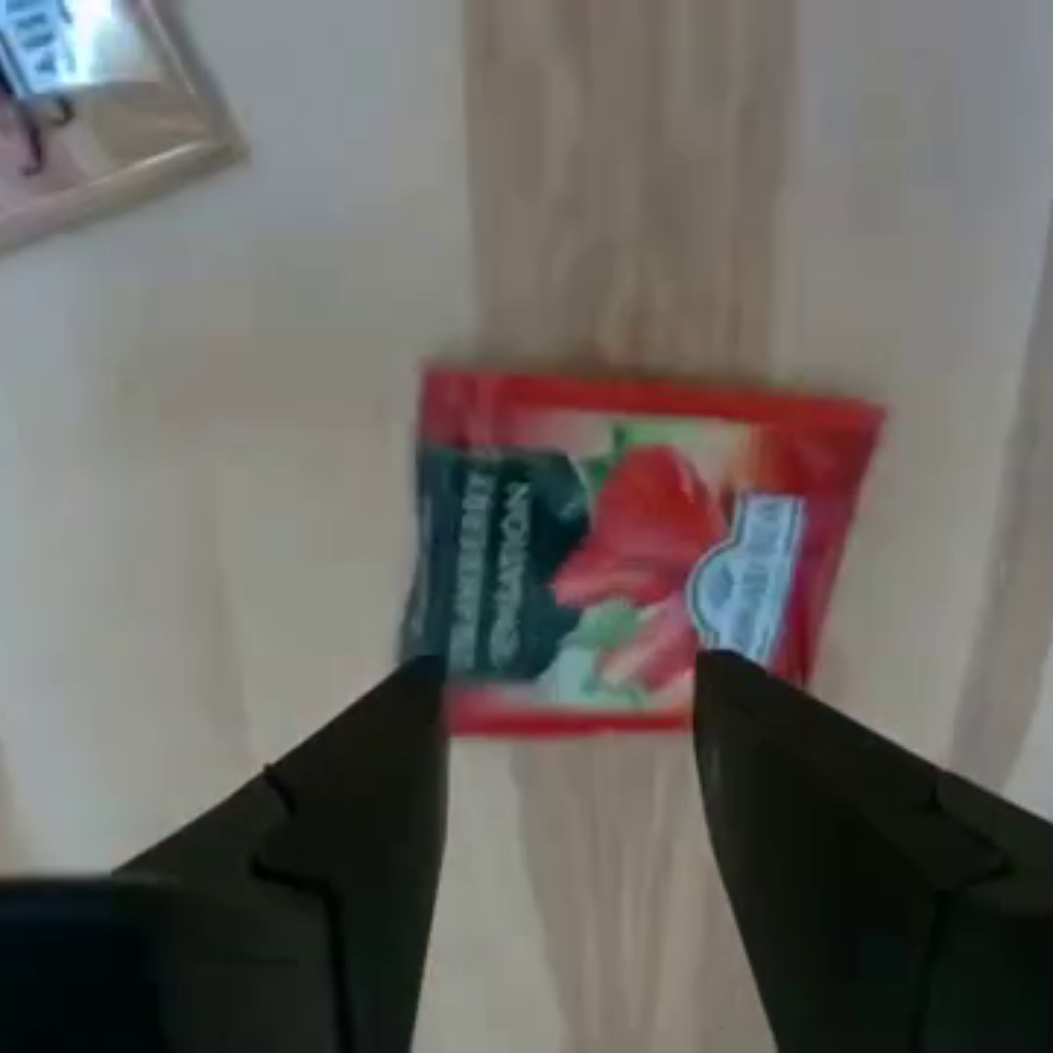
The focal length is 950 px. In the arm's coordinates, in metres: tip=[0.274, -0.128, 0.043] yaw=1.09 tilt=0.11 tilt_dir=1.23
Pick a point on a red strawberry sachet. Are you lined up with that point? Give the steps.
Red strawberry sachet: at (639, 507)
Going straight down, the gripper lands at: (521, 550)
Error right in the image ≈ 0.019 m
Error up in the image ≈ 0.007 m
Image right, in the arm's axes = (cos(yaw), sin(yaw)) = (cos(1.09), sin(1.09)) = (0.462, 0.887)
Image up, in the arm's axes = (-sin(yaw), cos(yaw)) = (-0.887, 0.462)
Move = error right · image right + error up · image up = 0.019 · (0.462, 0.887) + 0.007 · (-0.887, 0.462) = (0.003, 0.020) m
New position = tip + move = (0.274, -0.128) + (0.003, 0.020) = (0.277, -0.108) m
Distance to move = √(0.003² + 0.020²) = 0.02022 m
Lined up (within 0.02 m)? 0.02022 ≥ 0.02, so no
